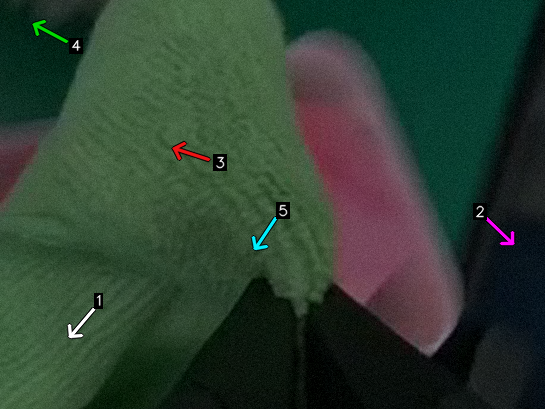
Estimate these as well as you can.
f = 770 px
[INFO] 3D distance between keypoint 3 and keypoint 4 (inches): 11.3
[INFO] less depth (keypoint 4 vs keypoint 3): keypoint 3
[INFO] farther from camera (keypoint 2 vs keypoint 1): keypoint 2
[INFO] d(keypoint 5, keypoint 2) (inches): 22.2
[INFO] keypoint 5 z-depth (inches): 4.2
